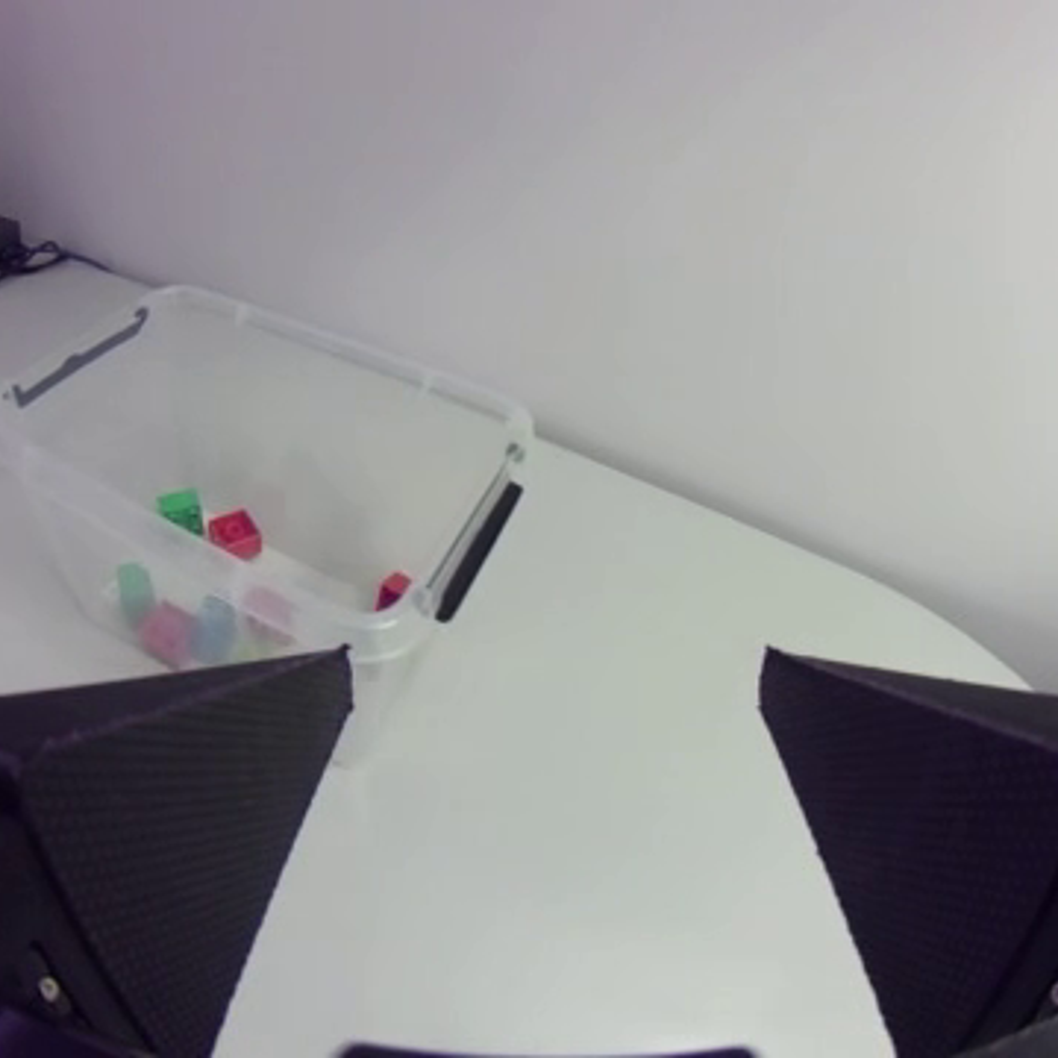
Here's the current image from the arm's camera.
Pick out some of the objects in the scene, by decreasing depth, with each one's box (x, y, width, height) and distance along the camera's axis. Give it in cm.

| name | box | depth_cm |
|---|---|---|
| red block | [209, 508, 53, 53] | 44.6 |
| green block | [159, 488, 44, 47] | 43.1 |
| red block | [138, 602, 56, 65] | 32.7 |
| green block | [115, 561, 41, 68] | 31.0 |
| blue block | [191, 597, 44, 67] | 30.1 |

